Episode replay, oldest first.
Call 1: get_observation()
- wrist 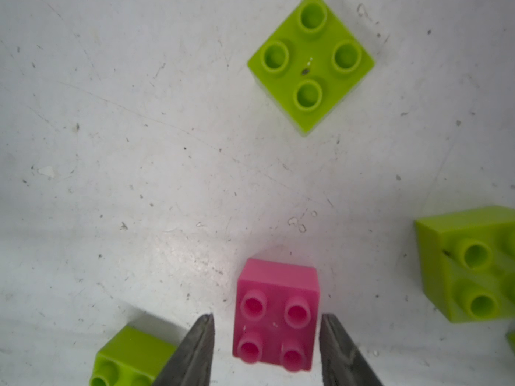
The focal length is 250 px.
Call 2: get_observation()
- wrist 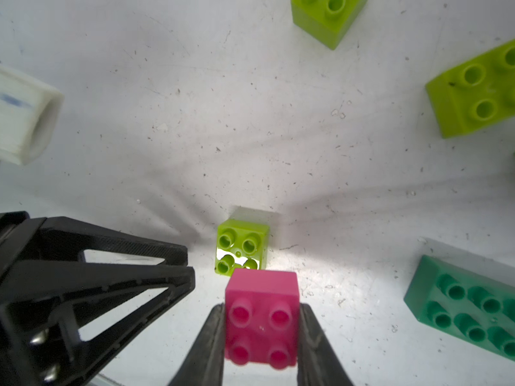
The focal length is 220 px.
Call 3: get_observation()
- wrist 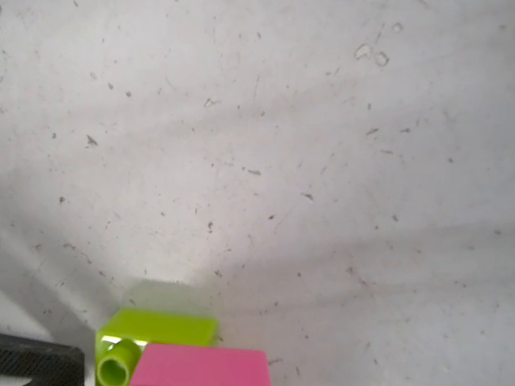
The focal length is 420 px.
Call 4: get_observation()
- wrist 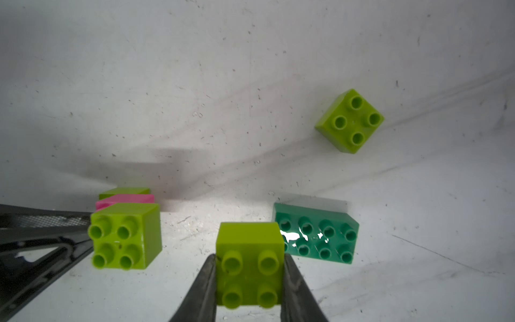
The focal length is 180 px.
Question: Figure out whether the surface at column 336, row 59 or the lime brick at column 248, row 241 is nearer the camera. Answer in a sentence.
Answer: The lime brick at column 248, row 241 is nearer.

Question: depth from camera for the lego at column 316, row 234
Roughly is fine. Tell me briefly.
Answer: Approximately 138 mm.

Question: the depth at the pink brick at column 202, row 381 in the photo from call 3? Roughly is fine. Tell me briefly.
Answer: Roughly 89 mm from the viewpoint.

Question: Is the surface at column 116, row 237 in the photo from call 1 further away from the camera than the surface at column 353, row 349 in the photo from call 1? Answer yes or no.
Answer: yes

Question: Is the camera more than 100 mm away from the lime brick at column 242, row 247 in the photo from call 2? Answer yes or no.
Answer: yes

